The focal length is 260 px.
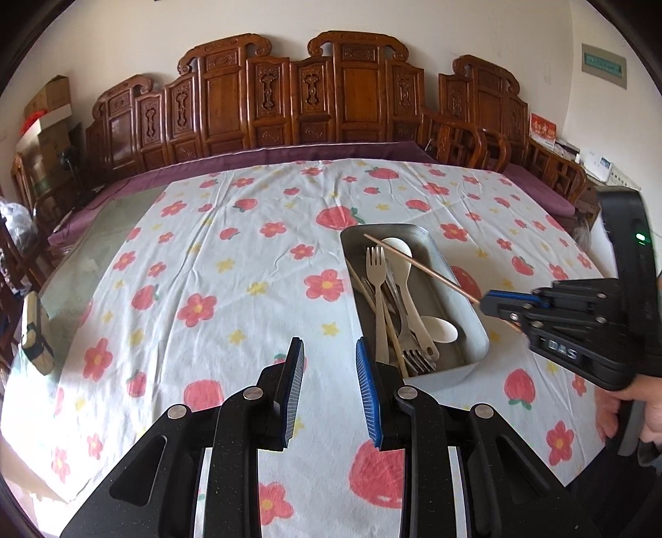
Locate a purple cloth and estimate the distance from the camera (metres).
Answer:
(331, 150), 1.038 metres

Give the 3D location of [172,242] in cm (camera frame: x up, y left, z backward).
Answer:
(7.1, 28.8, -39.7)

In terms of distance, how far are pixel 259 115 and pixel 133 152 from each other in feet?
2.66

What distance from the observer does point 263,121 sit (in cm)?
105.9

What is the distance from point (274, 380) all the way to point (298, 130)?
4.249 feet

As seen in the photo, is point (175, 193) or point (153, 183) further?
point (153, 183)

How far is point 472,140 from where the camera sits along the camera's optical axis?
2.450 ft

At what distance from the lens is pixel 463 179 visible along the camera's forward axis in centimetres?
60.0

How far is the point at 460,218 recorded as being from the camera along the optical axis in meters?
0.45

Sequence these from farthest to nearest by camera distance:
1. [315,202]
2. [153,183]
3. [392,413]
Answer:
[153,183], [315,202], [392,413]

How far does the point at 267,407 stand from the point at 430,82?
1581 mm

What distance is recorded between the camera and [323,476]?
171 mm

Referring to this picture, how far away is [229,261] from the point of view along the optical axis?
357 millimetres

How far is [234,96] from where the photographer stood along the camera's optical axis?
38.03 inches

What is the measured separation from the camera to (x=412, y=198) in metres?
0.50

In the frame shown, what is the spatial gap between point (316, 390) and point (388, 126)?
1307 mm

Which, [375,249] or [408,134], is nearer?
[375,249]

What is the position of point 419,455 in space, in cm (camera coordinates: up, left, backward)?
(-4.5, -2.3, -5.2)

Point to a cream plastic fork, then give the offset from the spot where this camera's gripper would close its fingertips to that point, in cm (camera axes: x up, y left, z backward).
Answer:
(377, 282), offset (3.4, -5.7, -17.7)
